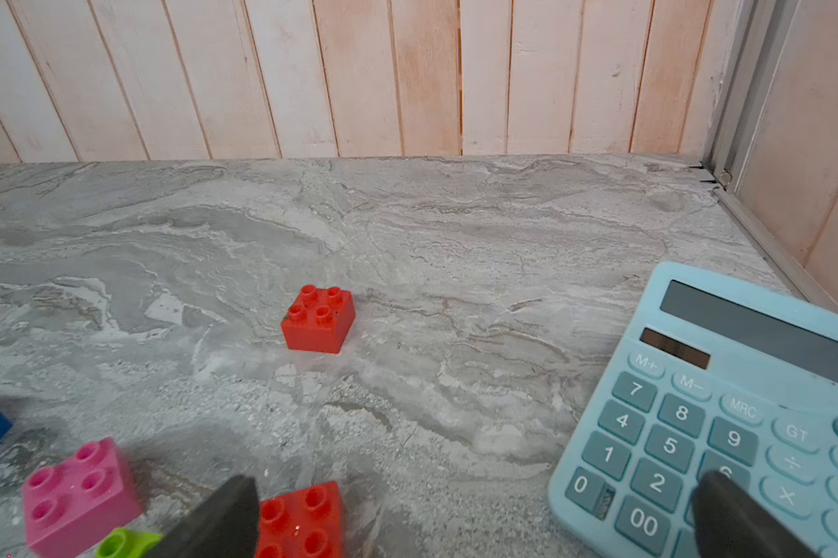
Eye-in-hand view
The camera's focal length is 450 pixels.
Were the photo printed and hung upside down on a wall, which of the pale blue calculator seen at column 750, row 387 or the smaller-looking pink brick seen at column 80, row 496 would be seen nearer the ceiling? the smaller-looking pink brick
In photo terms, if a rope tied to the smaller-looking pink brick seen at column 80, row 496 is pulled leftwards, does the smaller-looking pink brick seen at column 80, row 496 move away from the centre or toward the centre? away from the centre
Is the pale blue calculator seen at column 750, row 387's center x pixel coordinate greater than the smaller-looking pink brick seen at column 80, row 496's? yes
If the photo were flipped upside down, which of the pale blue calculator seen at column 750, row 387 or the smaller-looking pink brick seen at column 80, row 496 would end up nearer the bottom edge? the pale blue calculator
